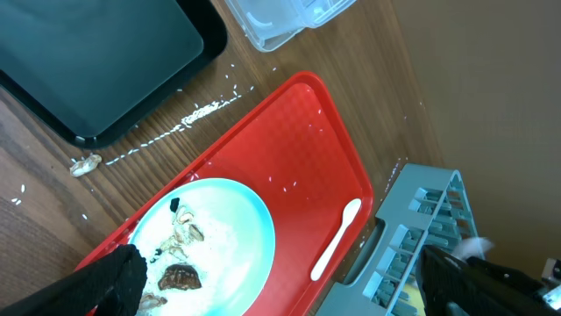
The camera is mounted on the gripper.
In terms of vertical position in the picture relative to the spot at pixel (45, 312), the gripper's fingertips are further up.
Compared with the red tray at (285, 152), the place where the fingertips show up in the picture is lower.
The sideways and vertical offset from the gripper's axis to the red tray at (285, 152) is 0.007 m to the right and 0.099 m down.
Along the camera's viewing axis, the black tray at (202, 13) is 0.299 m out.
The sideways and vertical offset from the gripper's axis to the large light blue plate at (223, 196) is 0.069 m to the left and 0.118 m down.
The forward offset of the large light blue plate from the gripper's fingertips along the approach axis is 0.216 m.
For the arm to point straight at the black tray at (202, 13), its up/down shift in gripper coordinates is 0.078 m up.
